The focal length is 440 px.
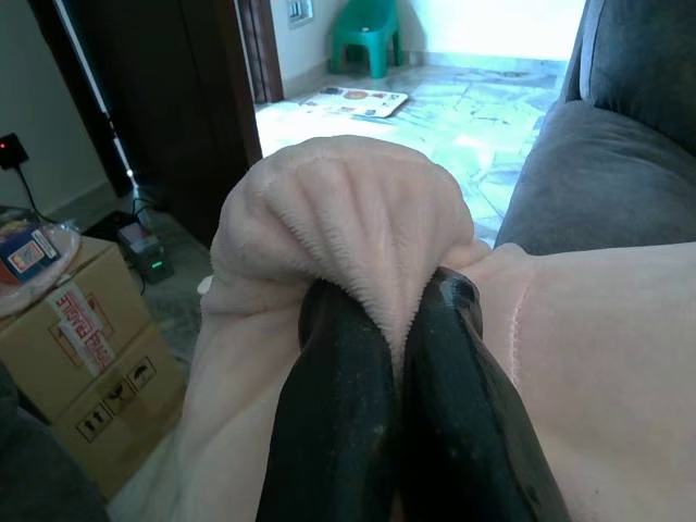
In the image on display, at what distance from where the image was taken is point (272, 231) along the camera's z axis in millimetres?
90

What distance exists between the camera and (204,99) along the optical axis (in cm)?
92.0

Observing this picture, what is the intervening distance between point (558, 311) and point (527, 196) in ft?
1.453

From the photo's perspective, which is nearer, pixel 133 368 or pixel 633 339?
pixel 633 339

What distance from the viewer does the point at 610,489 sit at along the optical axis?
77mm

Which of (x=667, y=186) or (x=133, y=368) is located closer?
(x=667, y=186)

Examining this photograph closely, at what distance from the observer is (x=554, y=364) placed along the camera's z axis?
0.320ft

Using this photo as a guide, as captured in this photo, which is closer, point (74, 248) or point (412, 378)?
point (412, 378)

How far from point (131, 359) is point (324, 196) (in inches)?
33.26

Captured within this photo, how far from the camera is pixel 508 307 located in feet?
0.339

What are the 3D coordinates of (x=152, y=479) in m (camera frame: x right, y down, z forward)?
(-0.383, 0.432, 0.855)

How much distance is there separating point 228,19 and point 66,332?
58.9 cm

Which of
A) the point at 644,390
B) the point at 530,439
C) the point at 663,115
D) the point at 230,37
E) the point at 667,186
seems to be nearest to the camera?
the point at 530,439

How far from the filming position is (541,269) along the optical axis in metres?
0.120

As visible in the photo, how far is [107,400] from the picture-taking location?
77.1 cm

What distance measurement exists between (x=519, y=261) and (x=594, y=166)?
0.497 m

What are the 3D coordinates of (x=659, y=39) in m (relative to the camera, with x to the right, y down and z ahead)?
(0.432, -0.303, 0.609)

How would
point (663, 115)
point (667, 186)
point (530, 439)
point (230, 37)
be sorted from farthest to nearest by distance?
1. point (230, 37)
2. point (663, 115)
3. point (667, 186)
4. point (530, 439)

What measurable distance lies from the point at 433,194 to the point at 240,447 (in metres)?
0.071

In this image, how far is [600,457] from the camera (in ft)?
0.268

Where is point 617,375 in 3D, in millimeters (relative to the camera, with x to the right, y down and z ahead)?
(58, 25, 94)

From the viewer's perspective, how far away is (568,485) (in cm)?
7.7
